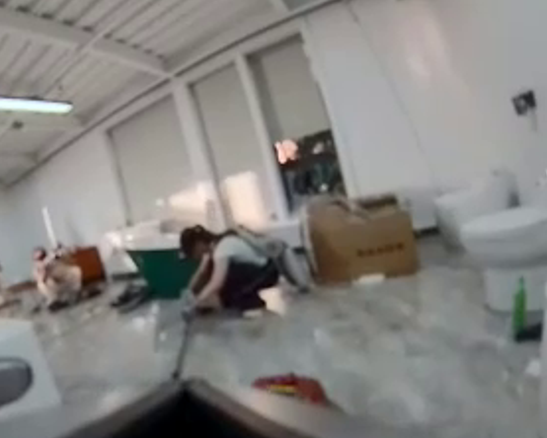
Need depth of point 76,87 from the camera. Give it in metres. Answer: approximately 3.21m
From the camera, how far is point 24,66? Give it in metres. Answer: approximately 2.28m
Is point 235,200 nearer to the camera than point 303,50, or the other way round? Answer: point 303,50
